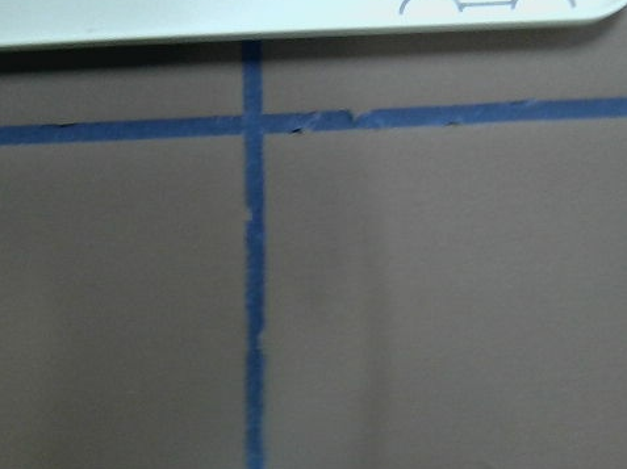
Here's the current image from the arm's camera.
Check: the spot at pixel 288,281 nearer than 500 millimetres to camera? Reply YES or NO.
YES
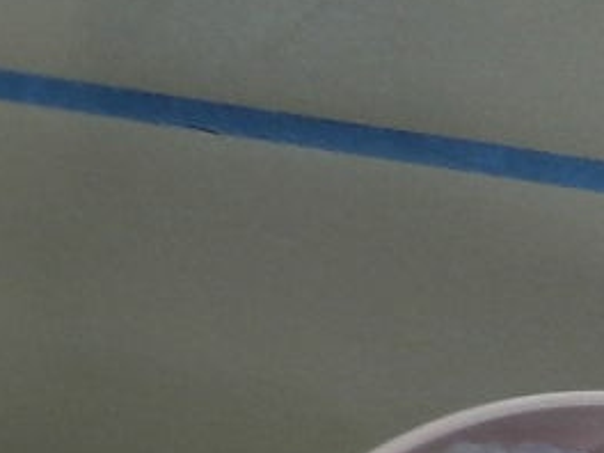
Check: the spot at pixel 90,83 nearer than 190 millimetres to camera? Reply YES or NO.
NO
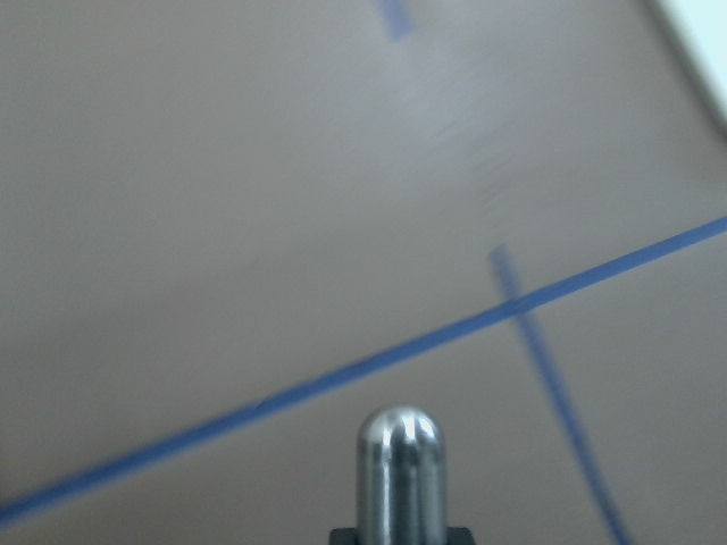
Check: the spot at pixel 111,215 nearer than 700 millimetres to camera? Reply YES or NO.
YES
